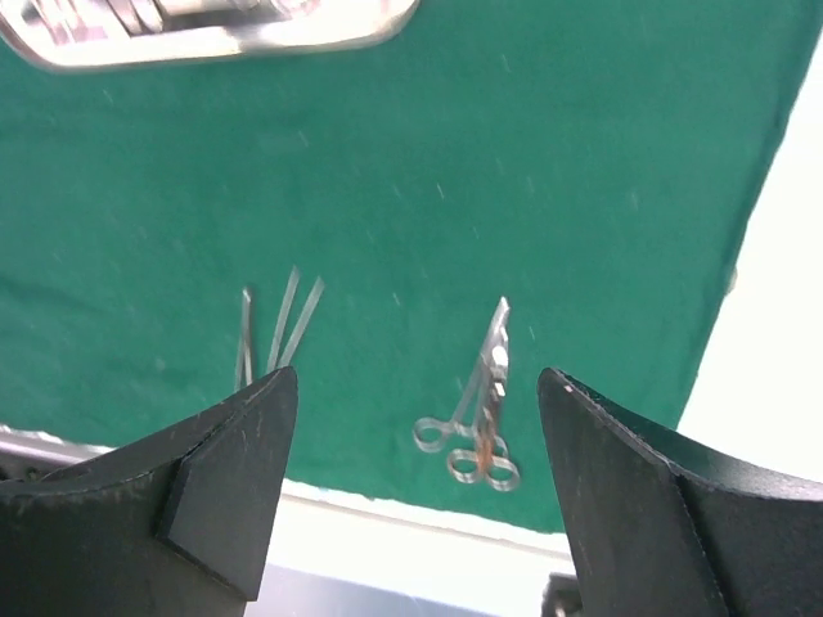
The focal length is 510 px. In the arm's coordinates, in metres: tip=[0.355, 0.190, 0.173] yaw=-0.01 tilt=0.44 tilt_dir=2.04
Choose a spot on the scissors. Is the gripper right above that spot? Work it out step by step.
Scissors: at (490, 463)
Going straight down, the gripper lands at: (479, 220)
Error right in the picture ≈ 0.018 m
Error up in the picture ≈ -0.189 m
Picture right, in the arm's axes = (cos(yaw), sin(yaw)) = (cos(-0.01), sin(-0.01)) = (1.000, -0.010)
Picture up, in the arm's axes = (-sin(yaw), cos(yaw)) = (0.010, 1.000)
Move = error right × picture right + error up × picture up = 0.018 × (1.000, -0.010) + (-0.189) × (0.010, 1.000) = (0.016, -0.189) m
Goal = tip + move = (0.355, 0.190) + (0.016, -0.189) = (0.371, 0.001) m
Length of the move = √(0.016² + (-0.189)²) = 0.190 m
Lined up (within 0.02 m)? 0.190 ≥ 0.02, so no
